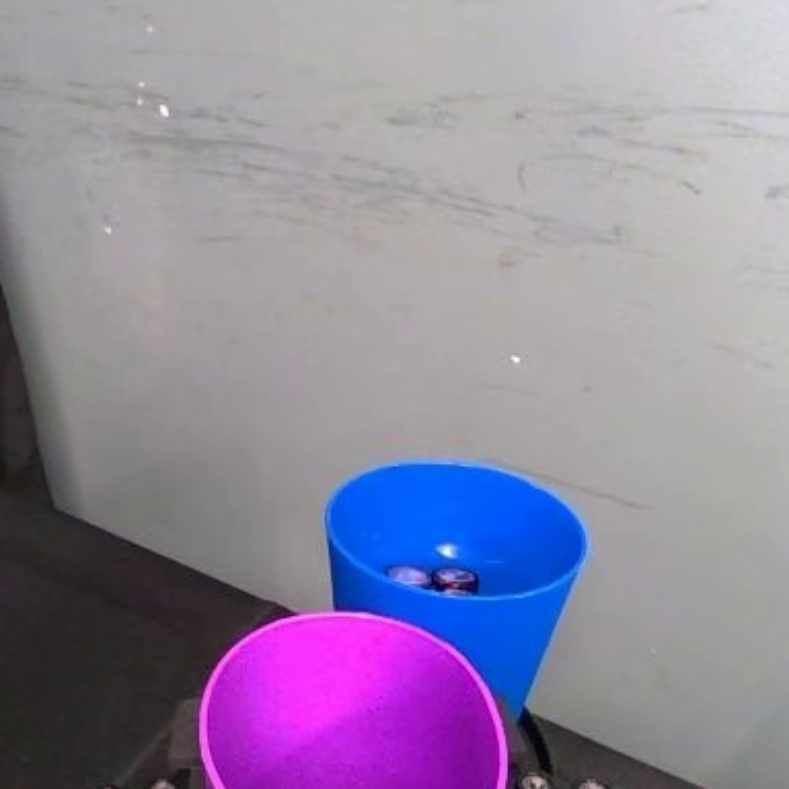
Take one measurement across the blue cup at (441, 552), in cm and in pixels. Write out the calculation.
Real size ≈ 6.2 cm
Endpoints: (336, 496), (558, 615)
Apparent size = sqrt((558 - 336)^2 + (615 - 496)^2) = 252 px
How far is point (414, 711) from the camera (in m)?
0.158
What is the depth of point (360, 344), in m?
0.659
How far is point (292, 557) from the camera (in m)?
0.837
